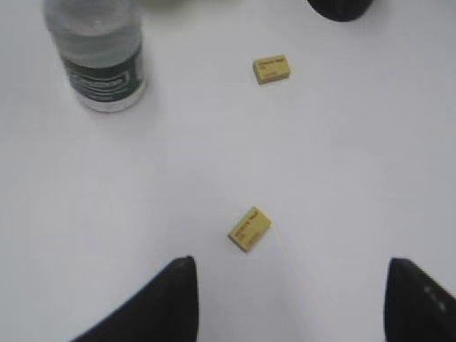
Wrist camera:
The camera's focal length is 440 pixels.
The arm's lateral step to align the jaws with the bottle seen at <90, 9> is 11.7 cm left.
The photo places the yellow eraser seen at <255, 223> at a depth of 32.5 cm.
To be level with the bottle seen at <90, 9>, the gripper must still advance 17.6 cm.
Seen from the hand camera, aiming at the bottle seen at <90, 9> calls for a shift up.
Relative to the jaws, the side-to-side position of the yellow eraser seen at <255, 223> is 2.4 cm left.
